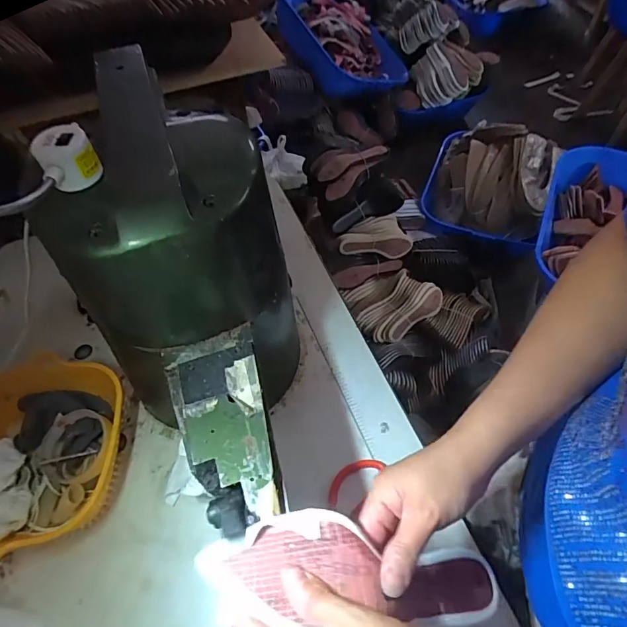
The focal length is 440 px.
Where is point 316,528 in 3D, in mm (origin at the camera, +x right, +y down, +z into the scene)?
(2, 155, 317)

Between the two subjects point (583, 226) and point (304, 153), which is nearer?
point (583, 226)

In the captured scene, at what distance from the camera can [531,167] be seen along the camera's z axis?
5.370 feet

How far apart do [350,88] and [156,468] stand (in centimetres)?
200.9

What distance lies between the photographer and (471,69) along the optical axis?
83.69 inches

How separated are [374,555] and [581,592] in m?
0.129

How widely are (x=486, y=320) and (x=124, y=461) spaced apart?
131.0 cm

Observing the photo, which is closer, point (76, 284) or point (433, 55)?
point (76, 284)

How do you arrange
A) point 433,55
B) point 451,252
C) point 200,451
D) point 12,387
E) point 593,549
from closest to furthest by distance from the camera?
point 593,549 → point 200,451 → point 12,387 → point 451,252 → point 433,55

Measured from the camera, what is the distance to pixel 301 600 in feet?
0.930

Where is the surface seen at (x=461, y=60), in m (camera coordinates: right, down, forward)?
(0.710, -1.209, 2.109)

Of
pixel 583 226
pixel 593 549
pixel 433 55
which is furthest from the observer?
pixel 433 55

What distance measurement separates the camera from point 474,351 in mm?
1348

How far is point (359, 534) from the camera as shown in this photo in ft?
1.035

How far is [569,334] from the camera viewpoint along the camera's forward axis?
349 mm

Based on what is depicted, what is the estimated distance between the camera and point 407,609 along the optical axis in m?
0.327

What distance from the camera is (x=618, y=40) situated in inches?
83.57

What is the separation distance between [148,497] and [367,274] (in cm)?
98.1

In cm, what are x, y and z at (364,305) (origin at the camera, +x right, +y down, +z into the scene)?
(15.8, -2.6, 138.1)

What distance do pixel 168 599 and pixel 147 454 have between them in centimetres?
16.4

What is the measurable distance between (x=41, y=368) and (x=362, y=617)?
467 millimetres

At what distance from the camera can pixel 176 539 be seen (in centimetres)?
49.2

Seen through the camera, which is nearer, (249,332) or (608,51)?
(249,332)
